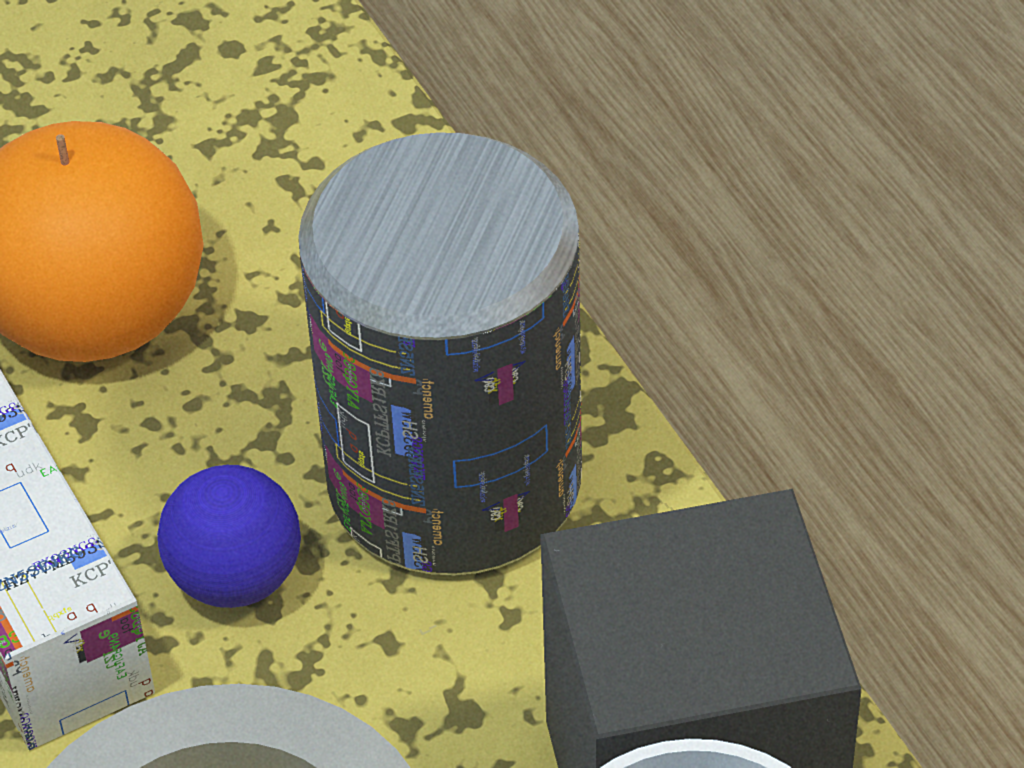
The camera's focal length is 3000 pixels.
The camera is separated from the box at pixel column 695, row 636 by 29 inches.
The camera is separated from the ball at pixel column 229, row 536 by 32 inches.
The camera is separated from the can at pixel column 445, row 349 by 30 inches.
The camera is separated from pixel column 557, row 105 by 75 inches.
The camera is separated from pixel column 598, row 514 by 34 inches.
The camera is separated from pixel column 646, row 639 by 29 inches.
